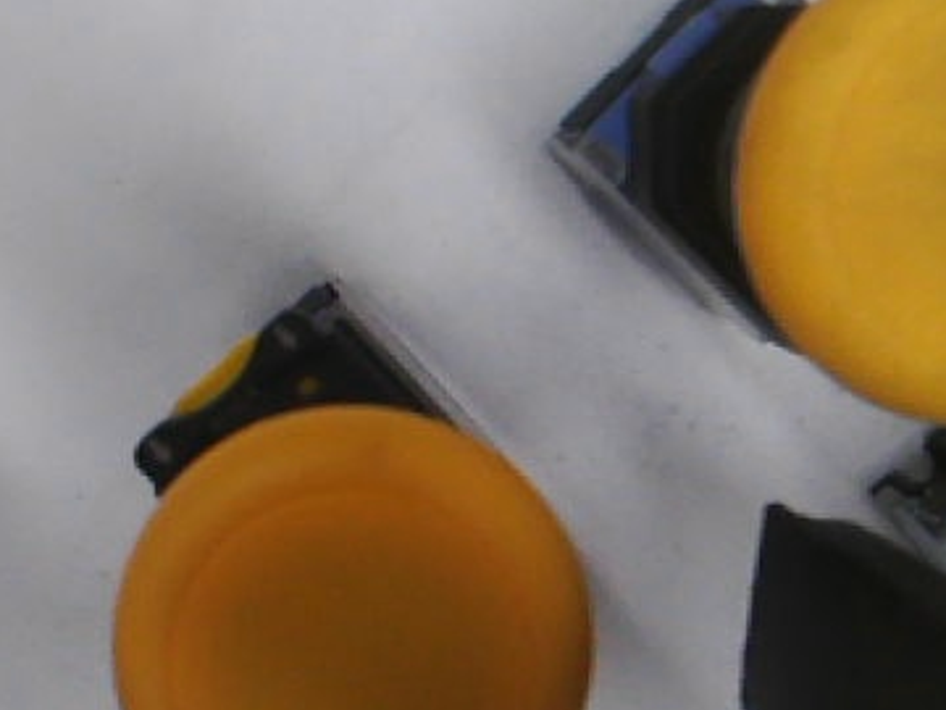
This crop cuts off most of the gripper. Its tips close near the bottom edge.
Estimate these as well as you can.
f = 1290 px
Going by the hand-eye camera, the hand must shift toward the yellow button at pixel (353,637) up.
